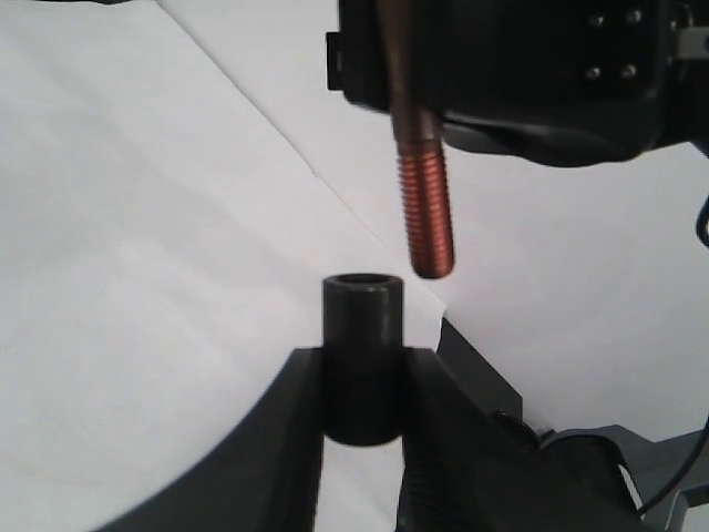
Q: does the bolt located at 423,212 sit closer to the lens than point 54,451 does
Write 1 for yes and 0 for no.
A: 1
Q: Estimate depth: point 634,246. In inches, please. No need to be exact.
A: It's about 24in away.
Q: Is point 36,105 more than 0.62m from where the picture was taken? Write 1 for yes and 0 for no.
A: 0
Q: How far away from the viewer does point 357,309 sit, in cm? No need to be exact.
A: Somewhere near 11cm.
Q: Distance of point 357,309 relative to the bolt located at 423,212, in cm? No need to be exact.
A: Looks like 2cm.
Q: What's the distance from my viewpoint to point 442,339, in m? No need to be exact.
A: About 0.69m.
